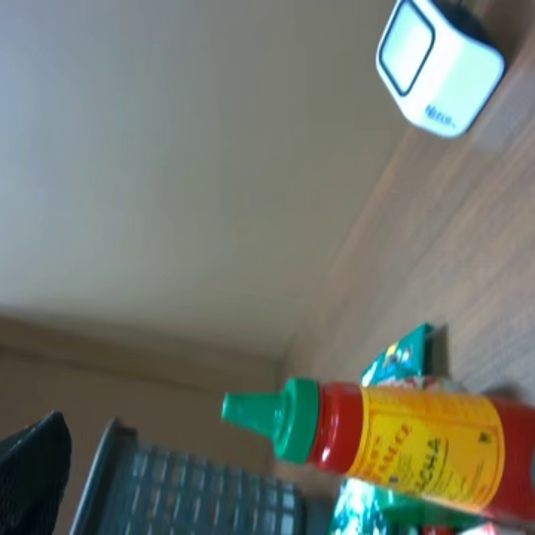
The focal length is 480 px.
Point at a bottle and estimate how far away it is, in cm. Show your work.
Pixel: (436, 445)
Edges: (376, 484), (398, 388)
Apparent span = √((398 − 376)² + (484 − 388)²) = 98 px
Real span ≈ 4.6 cm
Depth = focal length × real span / apparent span = 480 × 4.6 / 98 = 22.5 cm
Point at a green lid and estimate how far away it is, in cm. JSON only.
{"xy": [278, 415], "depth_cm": 22.9}
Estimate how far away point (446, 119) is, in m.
0.457
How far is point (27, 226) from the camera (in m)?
0.852
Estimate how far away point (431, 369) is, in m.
0.418
